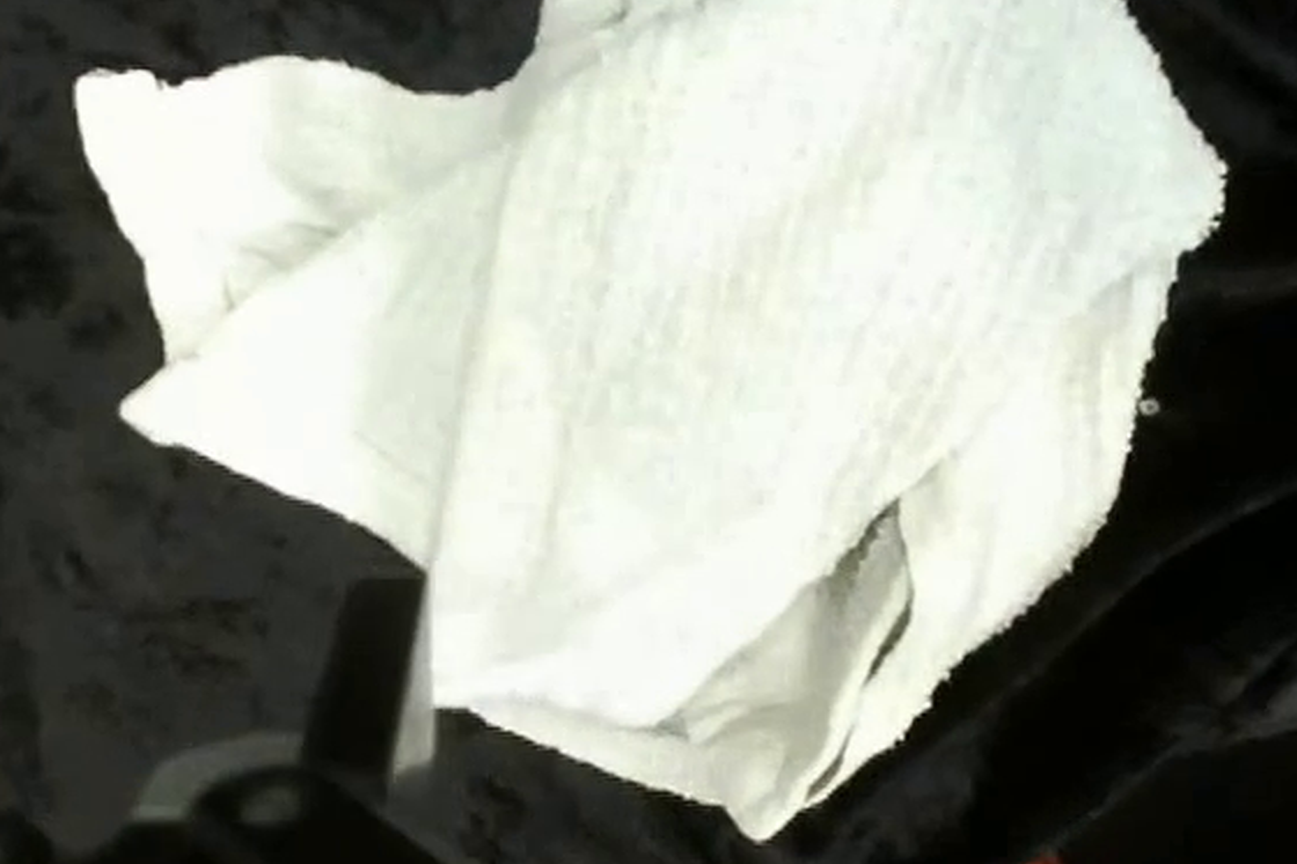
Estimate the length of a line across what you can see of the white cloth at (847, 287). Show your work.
Physical size ≈ 16.7 cm
Edges: (308, 502), (1206, 145)
Apparent size = √((1206 − 308)² + (502 − 145)²) = 966 px
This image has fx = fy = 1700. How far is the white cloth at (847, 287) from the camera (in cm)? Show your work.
Depth = focal length × physical size / apparent size = 1700 × 16.7 / 966 = 29.4 cm
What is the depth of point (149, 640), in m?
0.365
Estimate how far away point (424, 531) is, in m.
0.304
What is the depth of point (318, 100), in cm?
31.6
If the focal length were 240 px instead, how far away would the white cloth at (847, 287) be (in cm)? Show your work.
Depth = focal length × physical size / apparent size = 240 × 16.7 / 966 = 4.1 cm
